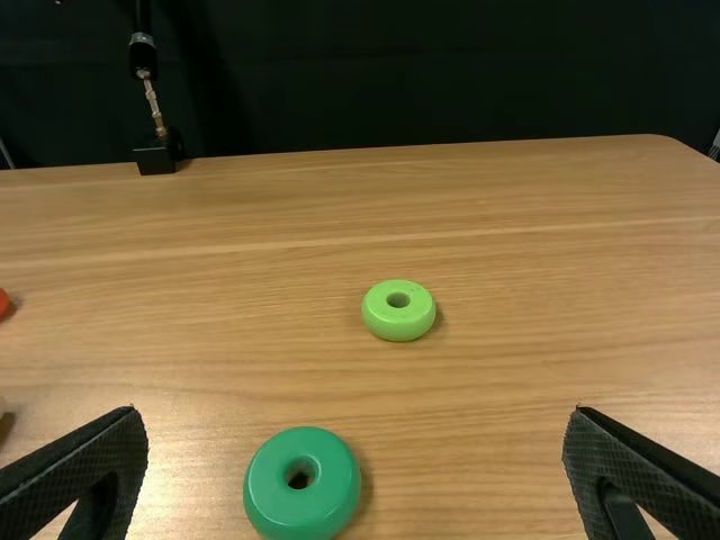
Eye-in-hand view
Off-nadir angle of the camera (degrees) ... 53
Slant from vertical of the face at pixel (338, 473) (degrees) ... 87
